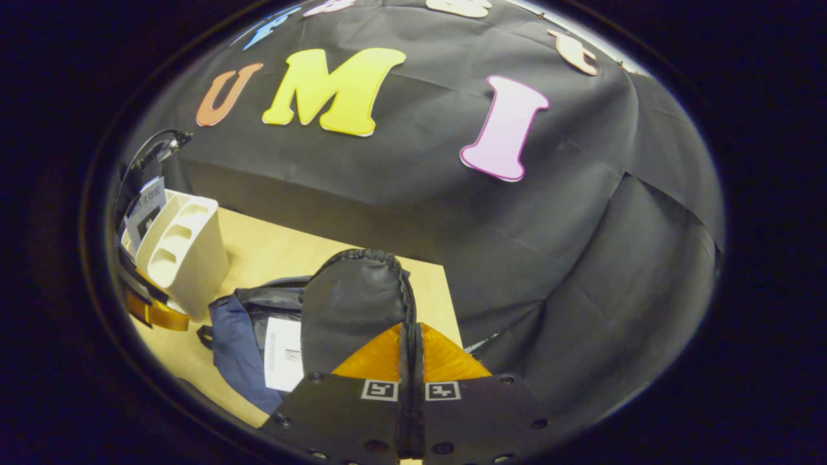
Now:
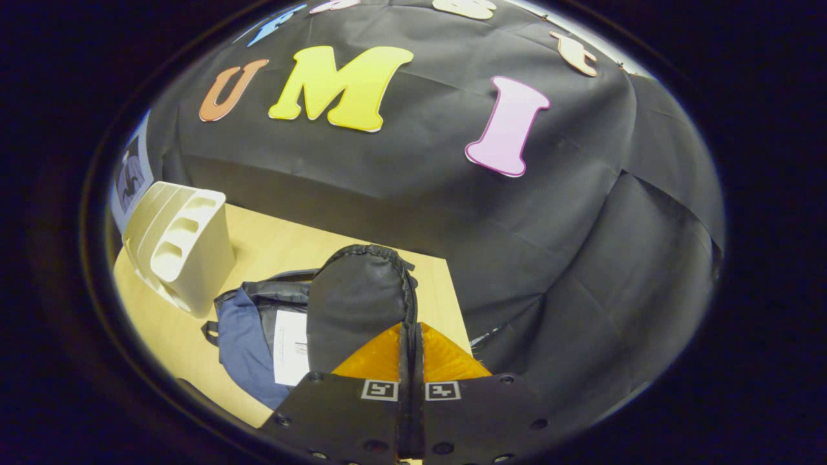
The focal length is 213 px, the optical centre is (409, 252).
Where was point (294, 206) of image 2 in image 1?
[289, 212]
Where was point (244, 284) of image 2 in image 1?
[237, 290]
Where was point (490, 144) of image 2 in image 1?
[486, 148]
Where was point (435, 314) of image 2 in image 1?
[429, 322]
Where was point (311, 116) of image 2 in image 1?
[304, 121]
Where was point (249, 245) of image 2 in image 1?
[244, 251]
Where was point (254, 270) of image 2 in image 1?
[248, 276]
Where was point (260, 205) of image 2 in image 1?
[256, 210]
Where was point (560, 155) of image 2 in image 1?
[560, 158]
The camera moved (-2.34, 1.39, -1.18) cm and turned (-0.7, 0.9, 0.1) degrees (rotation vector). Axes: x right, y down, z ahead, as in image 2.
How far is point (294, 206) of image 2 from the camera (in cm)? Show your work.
Match in image 1: (289, 212)
Lens distortion: too large to triangulate
Estimated depth ≈ 58.4 cm
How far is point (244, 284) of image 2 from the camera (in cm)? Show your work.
Match in image 1: (237, 290)
Lens distortion: too large to triangulate
Estimated depth ≈ 33.1 cm
